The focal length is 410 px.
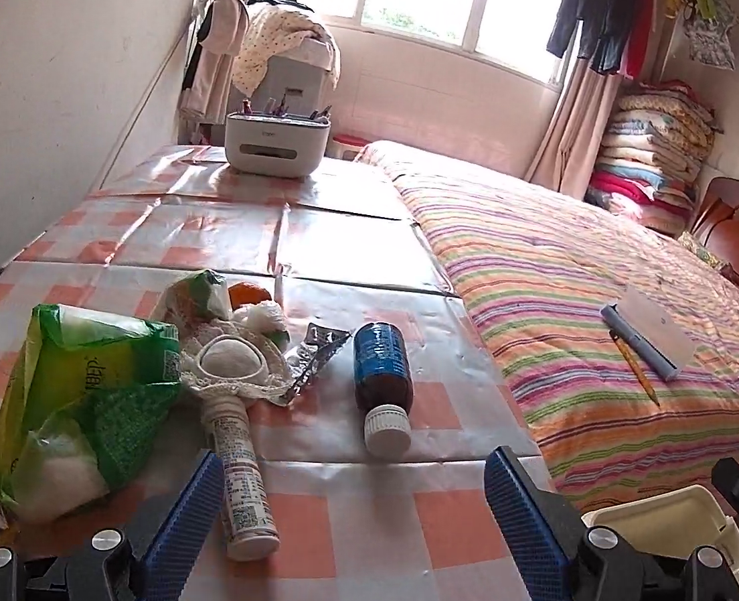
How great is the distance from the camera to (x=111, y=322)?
206 millimetres

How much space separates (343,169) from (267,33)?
1.30 meters

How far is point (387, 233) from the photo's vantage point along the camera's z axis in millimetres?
630

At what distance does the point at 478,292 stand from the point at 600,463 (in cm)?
28.3

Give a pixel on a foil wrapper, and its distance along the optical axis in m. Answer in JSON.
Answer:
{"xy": [314, 353], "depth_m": 0.329}

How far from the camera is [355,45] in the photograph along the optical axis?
2269 millimetres

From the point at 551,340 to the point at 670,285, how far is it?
75.8 centimetres

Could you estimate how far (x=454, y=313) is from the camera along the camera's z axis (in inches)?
18.25

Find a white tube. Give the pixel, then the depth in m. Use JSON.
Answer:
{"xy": [243, 482], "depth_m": 0.194}

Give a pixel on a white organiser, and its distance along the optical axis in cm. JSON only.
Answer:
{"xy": [278, 143], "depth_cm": 73.3}

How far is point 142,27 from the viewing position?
0.86m

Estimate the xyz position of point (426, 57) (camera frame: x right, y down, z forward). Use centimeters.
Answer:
(38.3, -160.2, 236.1)

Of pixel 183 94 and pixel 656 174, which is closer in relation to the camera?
pixel 183 94

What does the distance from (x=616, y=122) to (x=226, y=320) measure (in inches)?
120.85

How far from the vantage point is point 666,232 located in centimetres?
212.2

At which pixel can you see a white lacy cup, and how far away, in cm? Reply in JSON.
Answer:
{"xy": [231, 360], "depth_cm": 25.9}

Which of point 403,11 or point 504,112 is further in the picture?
point 504,112

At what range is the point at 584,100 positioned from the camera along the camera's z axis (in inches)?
91.93

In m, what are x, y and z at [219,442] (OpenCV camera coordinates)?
(-0.085, 0.079, 0.213)

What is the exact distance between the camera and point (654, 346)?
48.9cm

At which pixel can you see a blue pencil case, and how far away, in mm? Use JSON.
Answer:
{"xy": [641, 344], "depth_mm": 476}

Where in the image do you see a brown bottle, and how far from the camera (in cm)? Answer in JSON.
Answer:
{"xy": [383, 373], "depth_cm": 28.2}

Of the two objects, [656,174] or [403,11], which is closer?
[656,174]
